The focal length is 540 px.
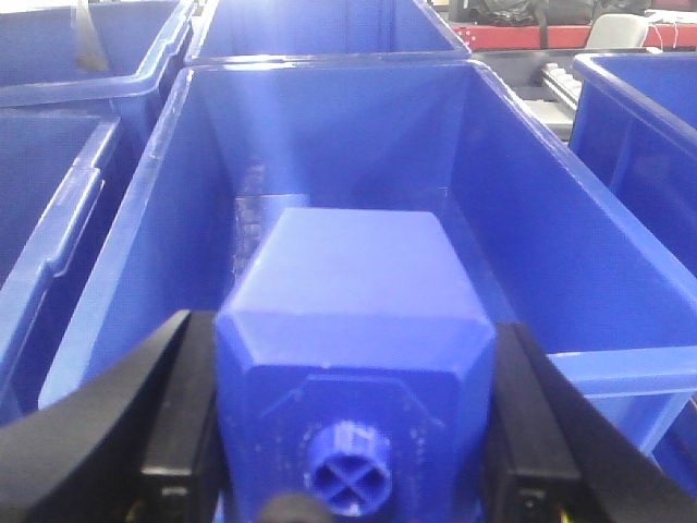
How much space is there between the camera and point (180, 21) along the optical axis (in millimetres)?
677

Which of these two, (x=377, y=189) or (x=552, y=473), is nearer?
(x=552, y=473)

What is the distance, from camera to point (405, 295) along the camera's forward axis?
8.8 centimetres

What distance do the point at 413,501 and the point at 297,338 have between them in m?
0.031

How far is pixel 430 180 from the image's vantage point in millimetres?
705

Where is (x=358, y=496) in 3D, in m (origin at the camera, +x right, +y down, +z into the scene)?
(0.003, 0.037, 0.077)

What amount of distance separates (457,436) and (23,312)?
0.290 m

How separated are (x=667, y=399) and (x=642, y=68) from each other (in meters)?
0.509

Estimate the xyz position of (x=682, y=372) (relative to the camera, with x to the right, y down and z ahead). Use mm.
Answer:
(172, 66, 267)

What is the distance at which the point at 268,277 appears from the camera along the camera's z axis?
0.095 meters

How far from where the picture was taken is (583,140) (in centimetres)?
64.1

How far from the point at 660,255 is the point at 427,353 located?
1.059 feet

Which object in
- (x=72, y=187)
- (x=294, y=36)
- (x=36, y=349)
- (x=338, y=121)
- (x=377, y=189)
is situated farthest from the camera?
(x=294, y=36)

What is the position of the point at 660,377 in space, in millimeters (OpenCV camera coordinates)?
(160, 68, 265)

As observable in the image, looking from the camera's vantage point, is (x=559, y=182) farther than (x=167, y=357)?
Yes

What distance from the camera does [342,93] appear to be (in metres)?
0.634

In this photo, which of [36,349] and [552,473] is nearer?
[552,473]

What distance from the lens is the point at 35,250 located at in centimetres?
33.9

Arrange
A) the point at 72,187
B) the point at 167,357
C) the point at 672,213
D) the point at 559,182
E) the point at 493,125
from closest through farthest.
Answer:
1. the point at 167,357
2. the point at 72,187
3. the point at 559,182
4. the point at 672,213
5. the point at 493,125

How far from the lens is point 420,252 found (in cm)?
10.1

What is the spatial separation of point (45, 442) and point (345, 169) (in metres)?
0.632

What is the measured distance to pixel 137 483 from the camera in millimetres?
77
